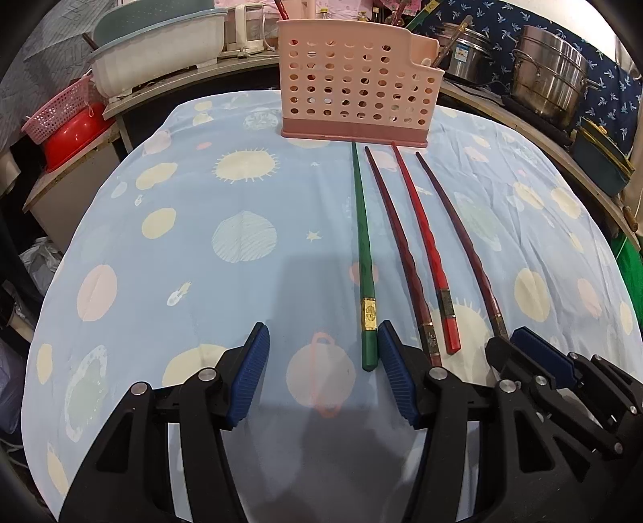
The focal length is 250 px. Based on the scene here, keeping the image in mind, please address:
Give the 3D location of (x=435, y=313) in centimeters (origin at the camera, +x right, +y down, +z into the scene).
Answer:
(6.8, 3.1, 13.6)

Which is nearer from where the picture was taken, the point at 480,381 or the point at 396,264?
the point at 480,381

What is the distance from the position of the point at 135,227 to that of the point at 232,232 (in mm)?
98

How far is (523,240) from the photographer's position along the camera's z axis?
179 mm

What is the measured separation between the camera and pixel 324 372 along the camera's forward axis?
0.379 ft

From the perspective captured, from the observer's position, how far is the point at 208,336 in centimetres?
12.3

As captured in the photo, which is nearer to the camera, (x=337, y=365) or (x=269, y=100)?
(x=337, y=365)

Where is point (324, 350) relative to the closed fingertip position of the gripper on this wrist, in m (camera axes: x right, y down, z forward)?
(0.001, 0.011, -0.008)

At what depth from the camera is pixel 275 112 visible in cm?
31.7

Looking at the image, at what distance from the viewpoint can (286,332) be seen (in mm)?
129

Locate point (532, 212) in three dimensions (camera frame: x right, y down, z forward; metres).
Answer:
(0.245, -0.057, 0.206)

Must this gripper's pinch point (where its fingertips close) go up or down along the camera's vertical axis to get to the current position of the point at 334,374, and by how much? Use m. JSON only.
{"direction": "down", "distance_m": 0.022}

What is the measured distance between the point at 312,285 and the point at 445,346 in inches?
3.44

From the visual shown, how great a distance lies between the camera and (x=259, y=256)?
15.9cm

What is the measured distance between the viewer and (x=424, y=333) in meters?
0.13

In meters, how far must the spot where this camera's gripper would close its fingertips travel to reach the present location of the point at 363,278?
0.04

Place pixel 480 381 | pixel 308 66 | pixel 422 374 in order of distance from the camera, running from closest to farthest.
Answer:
pixel 422 374, pixel 480 381, pixel 308 66

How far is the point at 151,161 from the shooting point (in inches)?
9.42

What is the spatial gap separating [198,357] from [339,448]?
0.284 ft

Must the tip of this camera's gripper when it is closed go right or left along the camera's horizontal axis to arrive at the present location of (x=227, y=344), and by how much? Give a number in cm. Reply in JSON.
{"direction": "left", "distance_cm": 5.1}

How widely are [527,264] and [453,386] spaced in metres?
0.17

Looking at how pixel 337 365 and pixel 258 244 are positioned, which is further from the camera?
pixel 258 244

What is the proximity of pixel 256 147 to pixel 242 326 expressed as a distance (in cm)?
20.7

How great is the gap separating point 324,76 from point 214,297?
0.24 meters

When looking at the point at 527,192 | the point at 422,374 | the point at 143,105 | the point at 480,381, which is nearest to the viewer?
the point at 422,374

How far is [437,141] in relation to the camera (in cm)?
28.8

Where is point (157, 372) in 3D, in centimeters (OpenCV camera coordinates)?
(-9.1, 6.2, 10.5)
